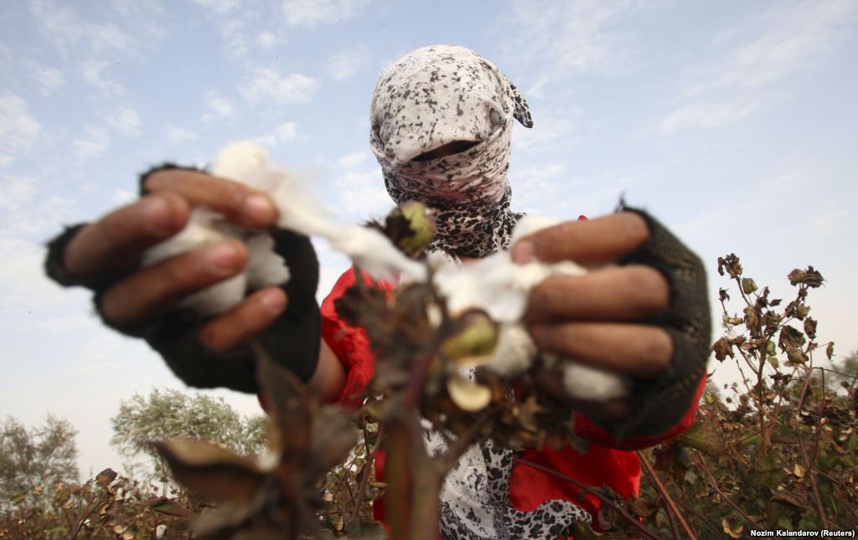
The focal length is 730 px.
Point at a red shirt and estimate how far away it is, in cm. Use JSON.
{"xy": [524, 477], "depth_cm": 71.3}
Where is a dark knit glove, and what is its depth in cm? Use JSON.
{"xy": [187, 324], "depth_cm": 38.8}
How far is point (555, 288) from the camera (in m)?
0.36
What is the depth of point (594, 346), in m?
0.35
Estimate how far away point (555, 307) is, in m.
0.36
